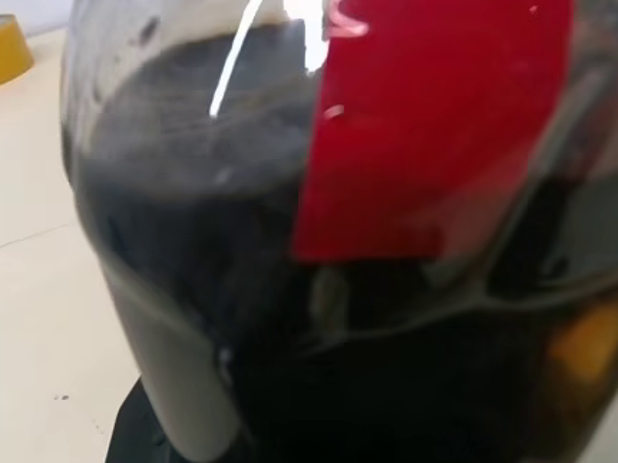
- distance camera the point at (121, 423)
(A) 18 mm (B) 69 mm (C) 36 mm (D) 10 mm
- B
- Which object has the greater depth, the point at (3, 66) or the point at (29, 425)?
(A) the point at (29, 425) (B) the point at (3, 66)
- B
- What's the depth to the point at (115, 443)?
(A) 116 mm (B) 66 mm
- B
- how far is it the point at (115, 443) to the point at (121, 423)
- 4 mm.
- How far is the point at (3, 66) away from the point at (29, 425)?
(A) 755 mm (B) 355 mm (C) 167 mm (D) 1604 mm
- B
